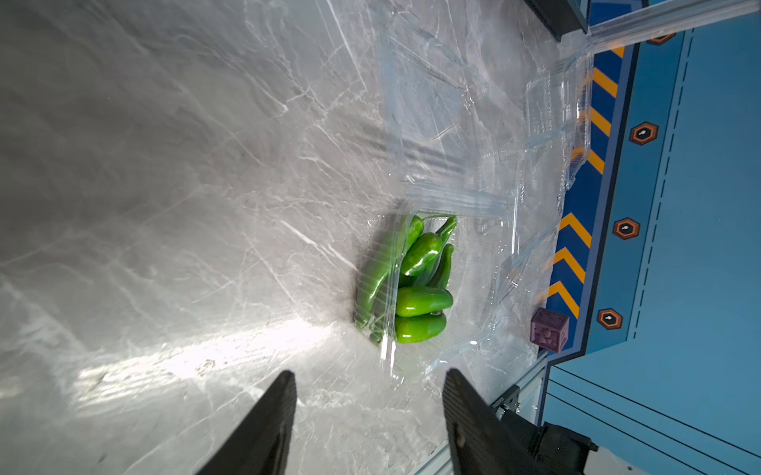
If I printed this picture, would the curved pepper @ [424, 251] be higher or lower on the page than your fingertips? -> higher
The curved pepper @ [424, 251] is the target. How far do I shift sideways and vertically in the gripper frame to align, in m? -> right 0.044 m, down 0.027 m
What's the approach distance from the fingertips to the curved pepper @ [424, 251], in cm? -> 13.4 cm
